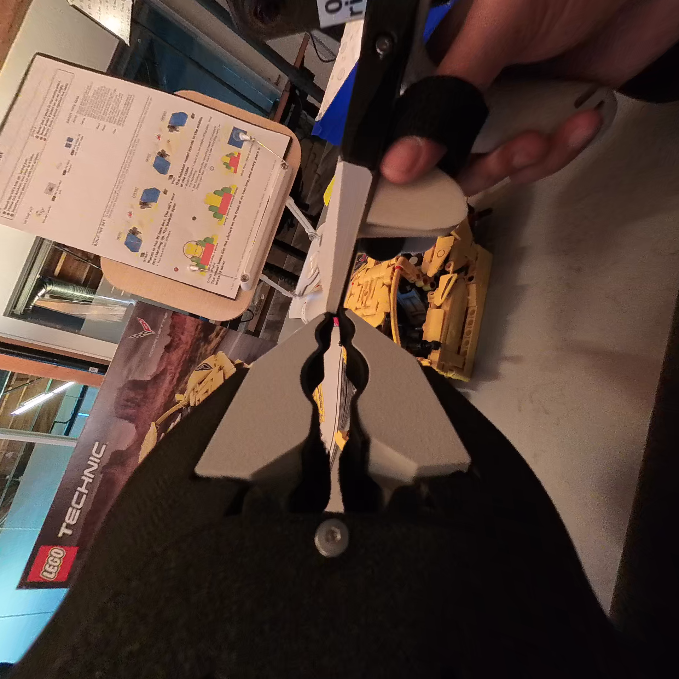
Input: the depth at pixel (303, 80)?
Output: 65.3 cm
